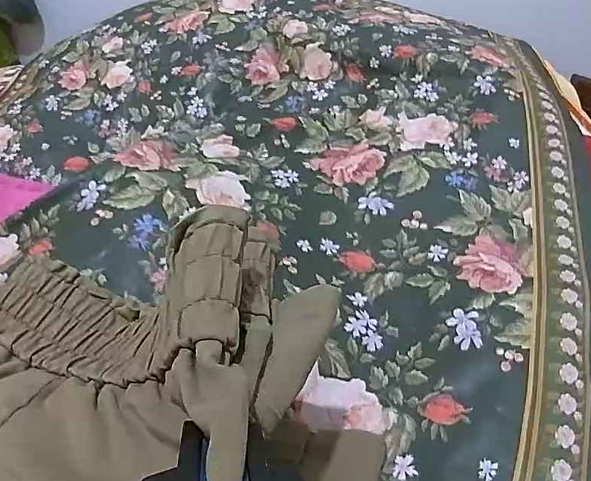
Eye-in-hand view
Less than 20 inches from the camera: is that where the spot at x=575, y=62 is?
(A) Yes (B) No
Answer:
B
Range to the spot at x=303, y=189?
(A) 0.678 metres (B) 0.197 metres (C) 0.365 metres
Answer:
C
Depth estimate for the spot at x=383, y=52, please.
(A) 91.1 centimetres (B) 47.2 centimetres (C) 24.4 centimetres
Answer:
B
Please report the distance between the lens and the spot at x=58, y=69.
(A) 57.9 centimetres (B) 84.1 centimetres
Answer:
A
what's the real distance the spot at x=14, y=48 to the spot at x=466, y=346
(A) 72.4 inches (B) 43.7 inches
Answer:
A
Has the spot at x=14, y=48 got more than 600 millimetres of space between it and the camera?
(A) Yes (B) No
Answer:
A
